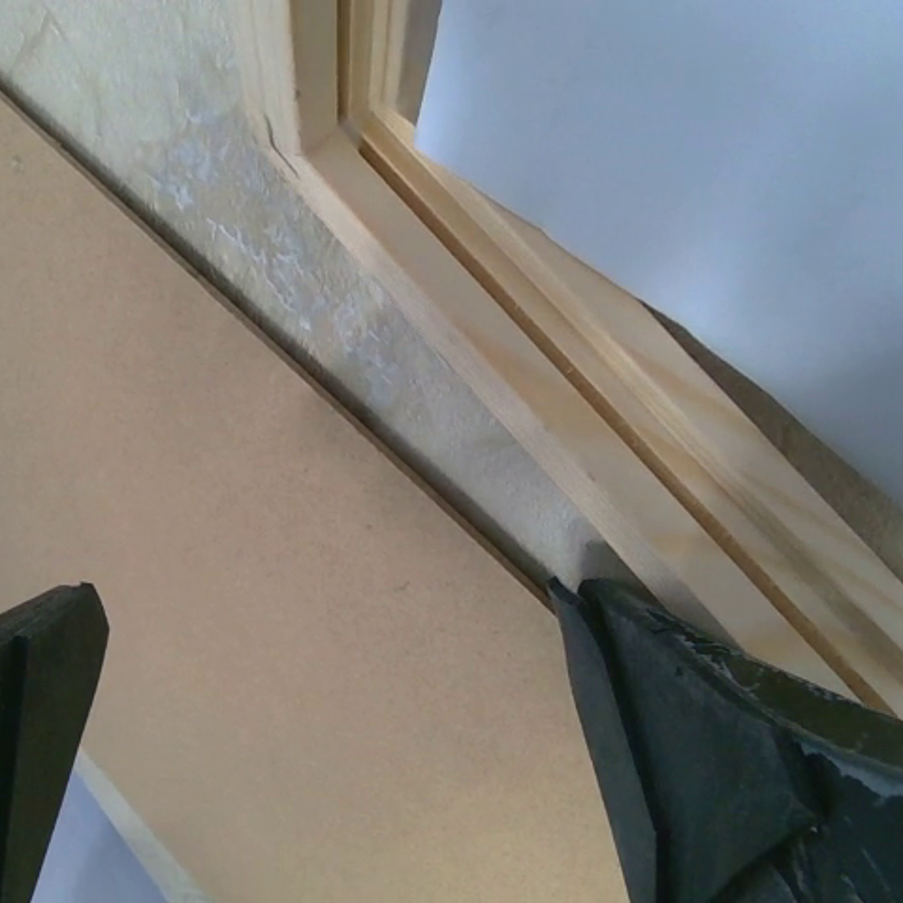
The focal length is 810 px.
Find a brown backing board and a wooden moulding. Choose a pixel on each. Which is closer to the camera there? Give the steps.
Brown backing board: pixel (332, 732), depth ≈ 23.5 cm
Wooden moulding: pixel (730, 537), depth ≈ 11.8 cm
Comparison: 11.8 < 23.5
Answer: wooden moulding
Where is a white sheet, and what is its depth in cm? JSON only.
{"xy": [858, 177], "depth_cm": 9.7}
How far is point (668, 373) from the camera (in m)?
0.121
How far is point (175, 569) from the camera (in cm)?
25.4
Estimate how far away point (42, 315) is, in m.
0.237
